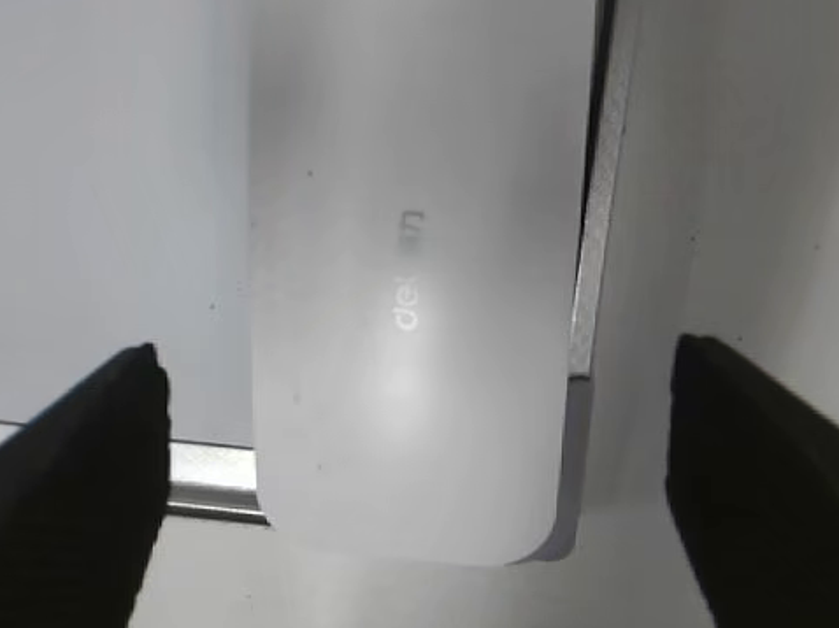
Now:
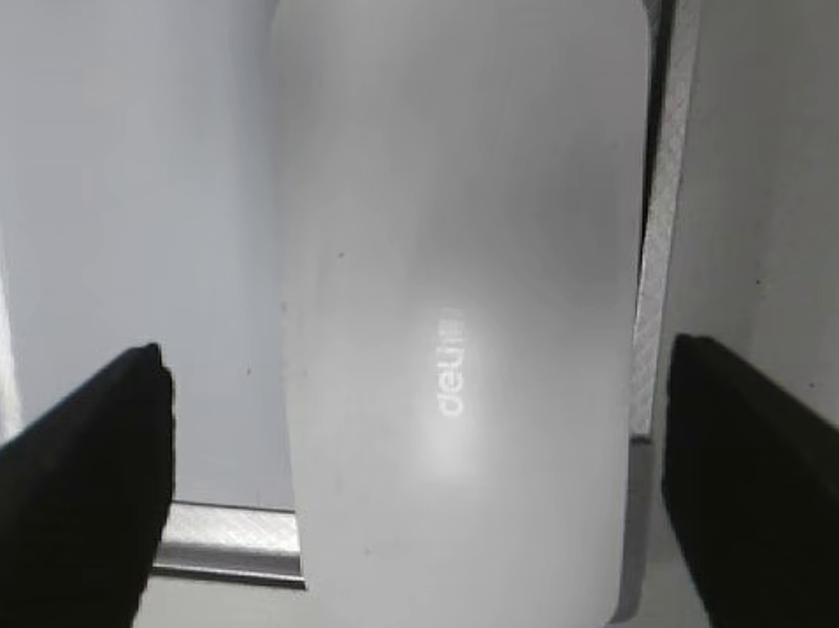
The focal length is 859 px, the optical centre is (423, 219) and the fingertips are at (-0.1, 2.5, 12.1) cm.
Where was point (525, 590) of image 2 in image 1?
[468, 511]
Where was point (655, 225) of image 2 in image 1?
[599, 172]
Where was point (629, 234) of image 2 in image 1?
[574, 181]
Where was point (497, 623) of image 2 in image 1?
[441, 544]
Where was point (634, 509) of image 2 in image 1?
[571, 444]
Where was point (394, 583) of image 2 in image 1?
[346, 499]
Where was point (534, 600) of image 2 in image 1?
[476, 521]
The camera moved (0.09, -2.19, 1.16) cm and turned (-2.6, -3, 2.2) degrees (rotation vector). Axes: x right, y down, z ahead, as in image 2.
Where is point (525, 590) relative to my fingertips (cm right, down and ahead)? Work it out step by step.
Same point in image 1: (468, 511)
Lens distortion: small
Without the rotation = (468, 511) rotated by (2.6, 3, -2.2) degrees = (523, 467)
Parallax in y = 467 - 590 = -123 px
Pixels from centre = 467 - 219 = 248 px
Depth = (focal length · move down - pixels from centre · move ahead) / parallax = (859 · (-2.19) - 248 · 1.16) / (-123) = (-1881.21 - 287.68) / (-123) = -2168.89 / (-123) = 17.6 cm
Right of the camera = (x - centre x) · depth / focal length = (525 - 423) · 17.6 / 859 = 2.1 cm
Down from the camera = (y - centre y) · depth / focal length = (590 - 219) · 17.6 / 859 = 7.6 cm
From the fingertips = (right, down, depth) - fingertips = (2.1, 7.6, 17.6) - (-0.1, 2.5, 12.1) = (2.2, 5.1, 5.5) cm
Between the fingers? no
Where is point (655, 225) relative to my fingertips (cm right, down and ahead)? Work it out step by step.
Same point in image 1: (599, 172)
Lens distortion: small
Without the rotation = (599, 172) rotated by (2.6, 3, -2.2) degrees = (644, 124)
Parallax in y = 124 - 225 = -101 px
Pixels from centre = 124 - 219 = -95 px
Depth = (focal length · move down - pixels from centre · move ahead) / parallax = (859 · (-2.19) - (-95) · 1.16) / (-101) = (-1881.21 - (-110.2)) / (-101) = -1771.01 / (-101) = 17.5 cm
Right of the camera = (x - centre x) · depth / focal length = (655 - 423) · 17.5 / 859 = 4.7 cm
Down from the camera = (y - centre y) · depth / focal length = (225 - 219) · 17.5 / 859 = 0.1 cm
From the fingertips = (right, down, depth) - fingertips = (4.7, 0.1, 17.5) - (-0.1, 2.5, 12.1) = (4.8, -2.4, 5.4) cm
Between the fingers? no
